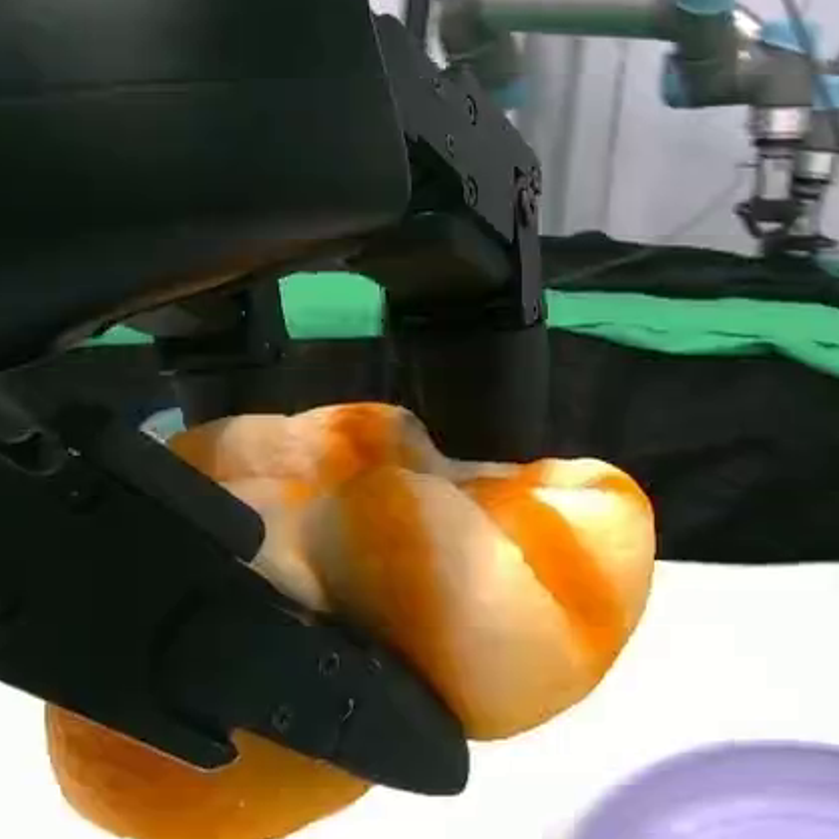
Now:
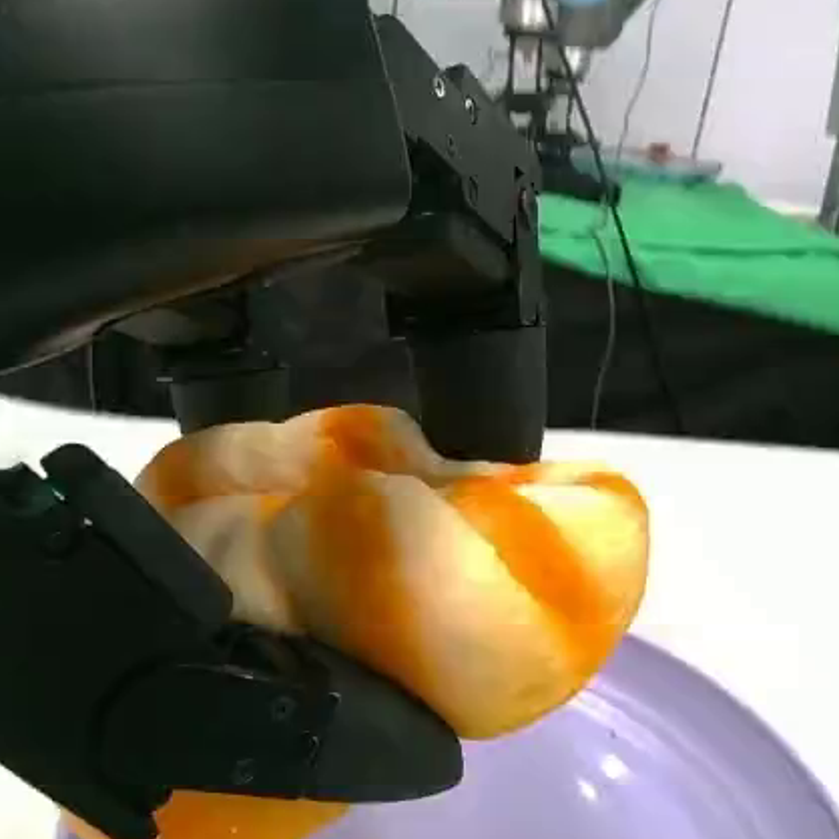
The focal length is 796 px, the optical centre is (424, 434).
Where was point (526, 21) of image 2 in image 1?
[777, 131]
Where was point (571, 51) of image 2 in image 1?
[819, 154]
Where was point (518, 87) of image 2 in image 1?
[767, 195]
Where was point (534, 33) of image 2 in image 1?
[784, 141]
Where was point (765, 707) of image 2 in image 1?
out of view
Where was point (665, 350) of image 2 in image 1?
out of view
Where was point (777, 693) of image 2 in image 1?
out of view
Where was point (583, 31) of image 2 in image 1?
[833, 136]
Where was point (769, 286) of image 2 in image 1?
out of view
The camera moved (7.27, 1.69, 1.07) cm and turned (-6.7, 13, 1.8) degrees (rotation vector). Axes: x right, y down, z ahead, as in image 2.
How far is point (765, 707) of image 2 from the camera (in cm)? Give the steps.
Same point in image 1: out of view, so can't triangulate
Depth by eye ≈ 29.5 cm
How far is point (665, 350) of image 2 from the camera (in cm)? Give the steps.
Same point in image 1: out of view, so can't triangulate
Depth by eye ≈ 71.0 cm
